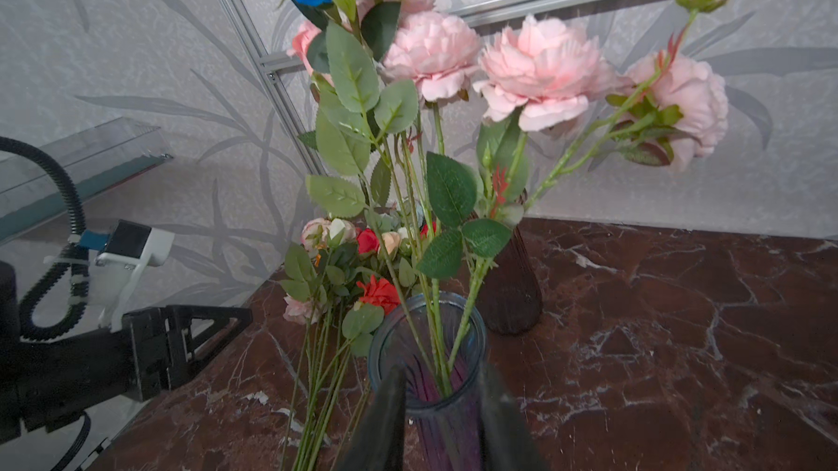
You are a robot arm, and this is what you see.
Q1. If a function returns true when its first argument is nearer the camera, does `check(the vase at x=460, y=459, the peach rose at x=547, y=69)` return true?
A1. No.

Q2. Using top-left origin pixel coordinates, which of the vase or the peach rose at x=547, y=69 has the maximum vertical coordinate?
A2. The vase.

Q3. Suppose the wrist-camera picture is spun 180 degrees. Of the peach rose at x=547, y=69 or the vase, which ends up closer to the image's bottom?
A3. The peach rose.

Q4. If the camera's far clipping plane were pulled steadily inward, which of the peach rose at x=547, y=69 or the vase would get clipped first?
A4. The vase.

Q5. Is the peach rose at x=547, y=69 more or less of a hazard to an arm working on the left side of the view than to one on the right?
A5. Less.

